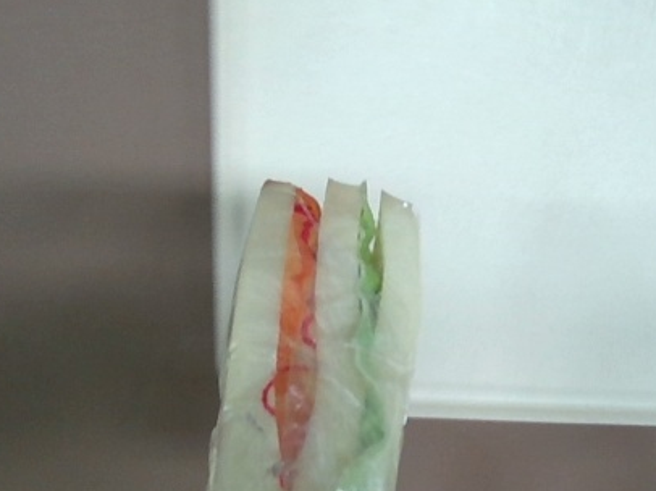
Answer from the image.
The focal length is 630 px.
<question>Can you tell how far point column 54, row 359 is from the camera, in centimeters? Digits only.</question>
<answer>39.1</answer>
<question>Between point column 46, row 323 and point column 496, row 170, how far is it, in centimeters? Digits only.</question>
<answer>27.8</answer>
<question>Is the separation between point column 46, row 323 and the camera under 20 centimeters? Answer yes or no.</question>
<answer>No.</answer>
